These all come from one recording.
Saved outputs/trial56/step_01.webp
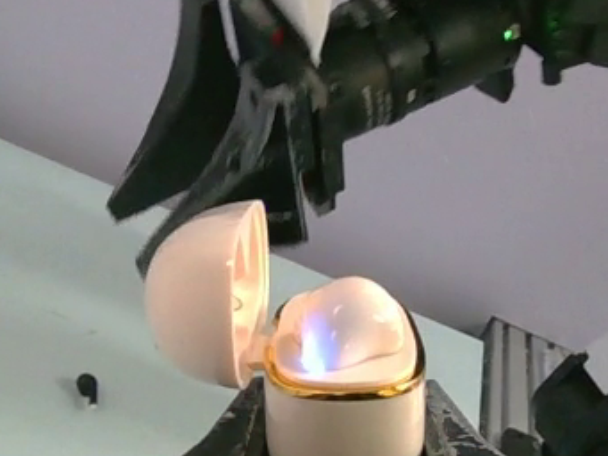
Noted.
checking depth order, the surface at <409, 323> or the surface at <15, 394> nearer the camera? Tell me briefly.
Going with the surface at <409, 323>.

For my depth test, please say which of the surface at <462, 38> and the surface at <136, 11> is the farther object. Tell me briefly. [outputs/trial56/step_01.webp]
It's the surface at <136, 11>.

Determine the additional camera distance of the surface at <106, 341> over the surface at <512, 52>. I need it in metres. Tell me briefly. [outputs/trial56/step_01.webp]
Depth difference is 0.283 metres.

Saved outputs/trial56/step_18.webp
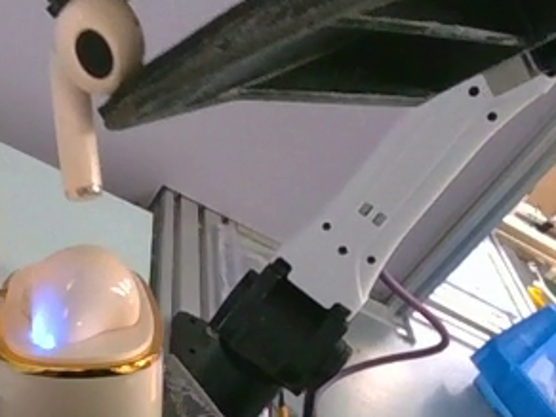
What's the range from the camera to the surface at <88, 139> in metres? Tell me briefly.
About 0.126 metres from the camera.

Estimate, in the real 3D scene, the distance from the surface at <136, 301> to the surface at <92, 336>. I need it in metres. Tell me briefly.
Somewhere around 0.009 metres.

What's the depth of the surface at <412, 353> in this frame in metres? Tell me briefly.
It's about 0.826 metres away.

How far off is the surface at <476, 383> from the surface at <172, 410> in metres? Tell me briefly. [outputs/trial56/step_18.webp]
Approximately 0.863 metres.

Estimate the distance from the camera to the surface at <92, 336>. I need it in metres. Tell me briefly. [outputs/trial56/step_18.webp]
I'd say 0.097 metres.

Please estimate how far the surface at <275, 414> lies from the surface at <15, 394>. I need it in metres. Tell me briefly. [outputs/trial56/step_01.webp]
They're about 0.521 metres apart.

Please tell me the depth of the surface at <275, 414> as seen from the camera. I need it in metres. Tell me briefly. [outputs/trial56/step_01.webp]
About 0.101 metres from the camera.

